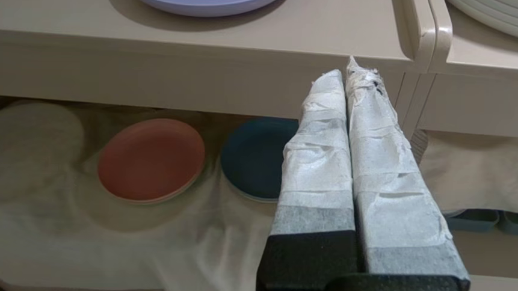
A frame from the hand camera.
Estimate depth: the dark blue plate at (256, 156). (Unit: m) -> About 0.750 m
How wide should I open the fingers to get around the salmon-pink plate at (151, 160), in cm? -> About 19.2 cm
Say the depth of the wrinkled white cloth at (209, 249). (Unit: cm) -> About 67.2 cm
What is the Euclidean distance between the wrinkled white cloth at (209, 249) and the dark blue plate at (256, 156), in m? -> About 0.184 m
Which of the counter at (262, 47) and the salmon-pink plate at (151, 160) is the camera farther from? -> The salmon-pink plate
